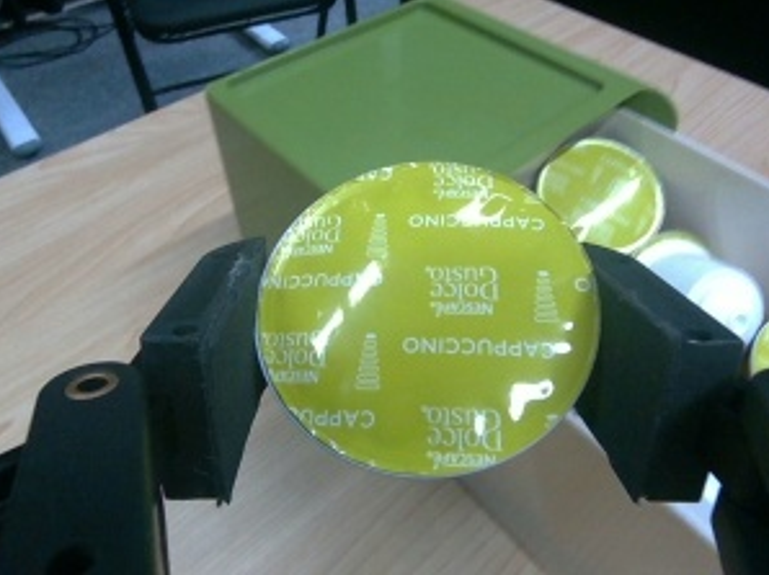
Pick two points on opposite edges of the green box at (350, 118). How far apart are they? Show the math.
Real size ≈ 16.2 cm
Endpoints: (223, 152), (585, 57)
Size in the image = sqrt((585 - 223)^2 + (152 - 57)^2) = 374 px
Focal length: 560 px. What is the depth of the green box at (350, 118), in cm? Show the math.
Depth = focal length * real size / size in the image = 560 * 16.2 / 374 = 24.3 cm
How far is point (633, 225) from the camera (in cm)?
23.0
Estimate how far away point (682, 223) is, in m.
0.240
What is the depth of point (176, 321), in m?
0.072
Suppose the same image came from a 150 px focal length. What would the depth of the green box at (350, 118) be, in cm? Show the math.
Depth = focal length * real size / size in the image = 150 * 16.2 / 374 = 6.5 cm
